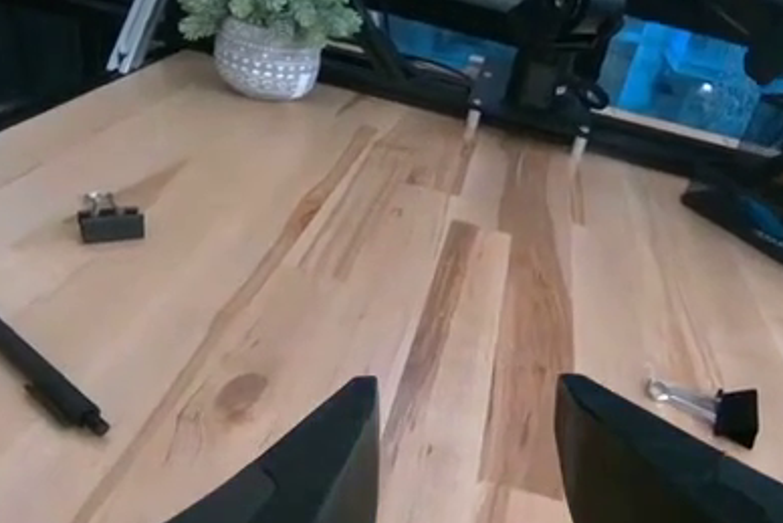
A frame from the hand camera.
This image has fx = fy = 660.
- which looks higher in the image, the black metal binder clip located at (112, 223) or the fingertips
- The black metal binder clip located at (112, 223)
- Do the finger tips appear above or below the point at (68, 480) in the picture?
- Above
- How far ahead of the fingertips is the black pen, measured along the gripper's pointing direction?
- 0.137 metres
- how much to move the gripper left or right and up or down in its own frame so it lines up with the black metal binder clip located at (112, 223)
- Left by 0.177 metres, down by 0.039 metres
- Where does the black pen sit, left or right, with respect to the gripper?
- Left
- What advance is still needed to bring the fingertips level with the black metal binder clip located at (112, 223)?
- 0.255 metres
